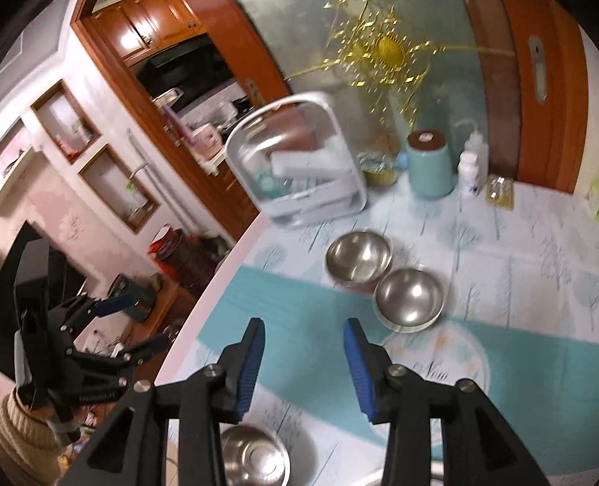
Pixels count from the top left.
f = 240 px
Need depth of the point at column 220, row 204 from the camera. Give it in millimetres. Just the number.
1366

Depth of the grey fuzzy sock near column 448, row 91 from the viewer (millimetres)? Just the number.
Grey fuzzy sock not found

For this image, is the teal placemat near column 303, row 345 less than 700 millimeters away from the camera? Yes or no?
Yes

